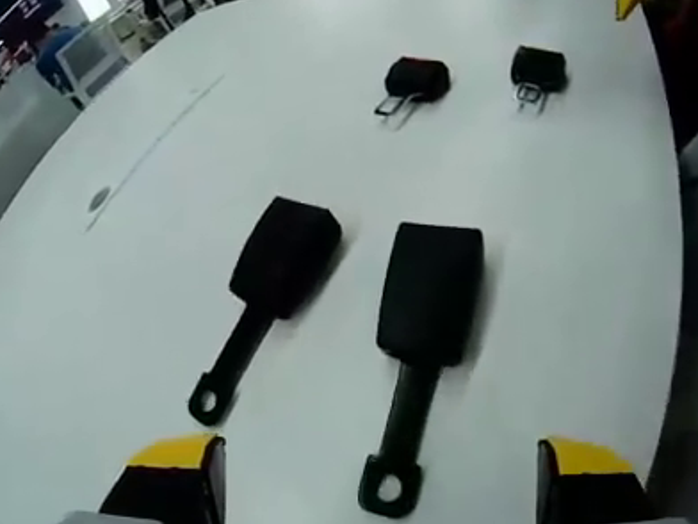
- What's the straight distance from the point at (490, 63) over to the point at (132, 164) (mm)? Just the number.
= 450
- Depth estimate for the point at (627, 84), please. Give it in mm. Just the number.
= 262
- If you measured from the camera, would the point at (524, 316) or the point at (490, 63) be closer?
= point at (524, 316)
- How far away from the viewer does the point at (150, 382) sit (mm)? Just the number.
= 243
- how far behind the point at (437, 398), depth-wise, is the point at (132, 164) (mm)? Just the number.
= 249
